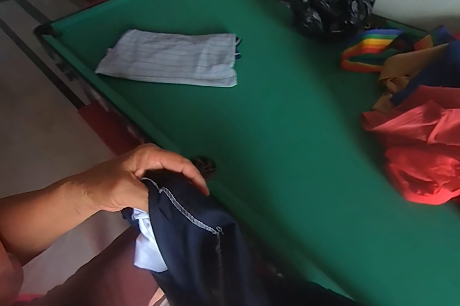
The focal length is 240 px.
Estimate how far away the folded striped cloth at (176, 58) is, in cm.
58.4
